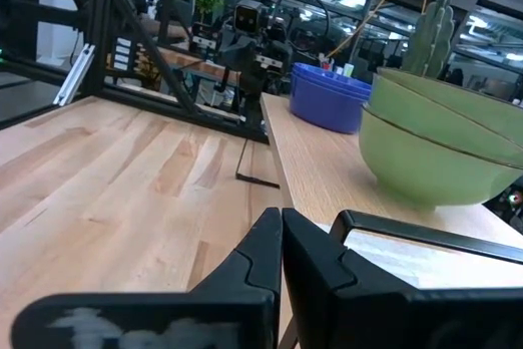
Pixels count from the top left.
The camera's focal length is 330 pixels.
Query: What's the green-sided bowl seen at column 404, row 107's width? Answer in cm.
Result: 1.9 cm or so.
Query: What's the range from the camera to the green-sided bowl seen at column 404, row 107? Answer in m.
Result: 0.207 m or so.
